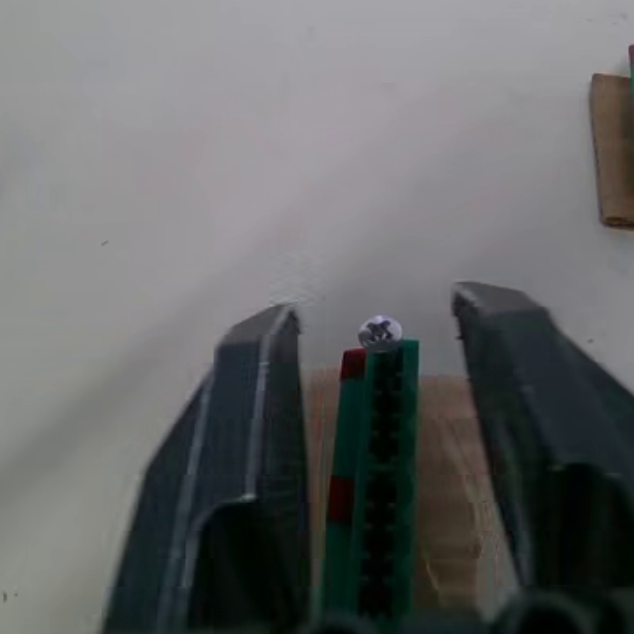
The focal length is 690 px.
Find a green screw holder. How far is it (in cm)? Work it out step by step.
Location: (370, 452)
Edges: (332, 475), (415, 480)
Size in the image = √((415 − 332)² + (480 − 475)²) = 83 px
Physical size ≈ 1.2 cm
Depth = focal length × physical size ÷ size in the image = 690 × 1.2 ÷ 83 = 10.0 cm
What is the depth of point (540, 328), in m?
0.085
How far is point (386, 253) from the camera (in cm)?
13.3
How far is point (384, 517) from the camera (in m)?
0.094
